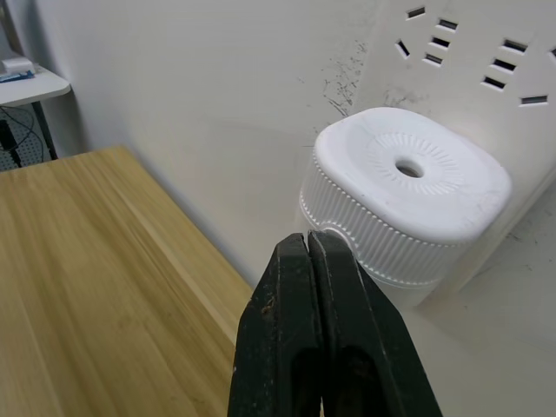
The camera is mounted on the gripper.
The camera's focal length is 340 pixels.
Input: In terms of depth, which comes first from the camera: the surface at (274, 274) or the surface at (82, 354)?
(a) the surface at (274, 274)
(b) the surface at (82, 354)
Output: (a)
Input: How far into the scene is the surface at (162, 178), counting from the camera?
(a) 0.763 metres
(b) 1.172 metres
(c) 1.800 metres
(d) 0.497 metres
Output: (d)
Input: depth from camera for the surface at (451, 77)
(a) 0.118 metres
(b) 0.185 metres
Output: (a)
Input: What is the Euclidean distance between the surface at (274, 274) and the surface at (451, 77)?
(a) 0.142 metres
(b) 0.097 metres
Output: (b)
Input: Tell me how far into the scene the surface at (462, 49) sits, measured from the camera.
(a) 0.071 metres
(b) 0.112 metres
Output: (b)
